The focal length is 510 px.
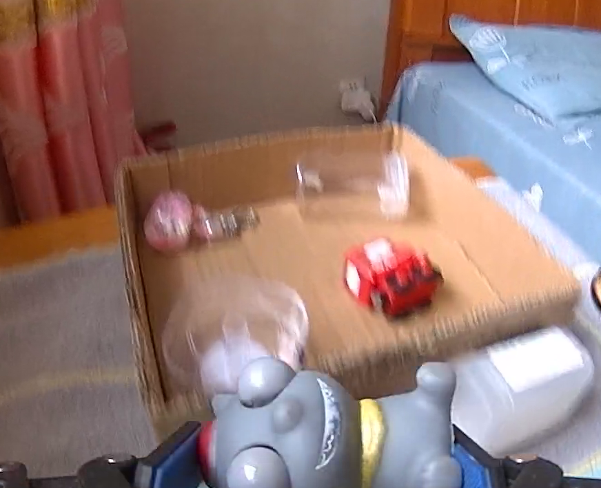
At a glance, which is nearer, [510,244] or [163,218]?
[510,244]

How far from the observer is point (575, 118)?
106.5 centimetres

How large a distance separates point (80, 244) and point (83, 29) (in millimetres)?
372

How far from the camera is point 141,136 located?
4.266 ft

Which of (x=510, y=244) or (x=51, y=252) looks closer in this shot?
(x=510, y=244)

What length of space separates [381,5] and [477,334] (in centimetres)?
133.9

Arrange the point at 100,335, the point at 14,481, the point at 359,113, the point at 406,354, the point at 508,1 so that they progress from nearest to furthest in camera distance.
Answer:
the point at 14,481 → the point at 406,354 → the point at 100,335 → the point at 508,1 → the point at 359,113

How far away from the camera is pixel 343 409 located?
0.117m

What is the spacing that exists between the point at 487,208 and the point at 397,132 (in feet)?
0.459

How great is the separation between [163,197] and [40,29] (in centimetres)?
33.4

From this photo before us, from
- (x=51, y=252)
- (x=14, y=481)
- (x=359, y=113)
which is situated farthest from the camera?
(x=359, y=113)

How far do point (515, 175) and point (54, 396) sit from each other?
2.981ft

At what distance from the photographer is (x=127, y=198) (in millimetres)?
355

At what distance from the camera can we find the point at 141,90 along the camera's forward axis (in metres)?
1.277

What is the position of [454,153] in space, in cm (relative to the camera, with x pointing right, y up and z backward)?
(34.9, 21.4, -113.5)

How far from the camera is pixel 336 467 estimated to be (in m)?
0.110

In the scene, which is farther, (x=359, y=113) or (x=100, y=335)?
(x=359, y=113)

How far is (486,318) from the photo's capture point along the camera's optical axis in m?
0.249

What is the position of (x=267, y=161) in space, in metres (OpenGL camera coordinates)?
(-0.028, 0.071, -0.435)

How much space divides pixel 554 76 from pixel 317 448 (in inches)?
50.18

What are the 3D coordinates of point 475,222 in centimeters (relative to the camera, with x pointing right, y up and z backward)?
(13.2, 1.8, -37.4)

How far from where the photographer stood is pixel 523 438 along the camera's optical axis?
0.256 metres

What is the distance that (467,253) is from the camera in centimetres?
38.9
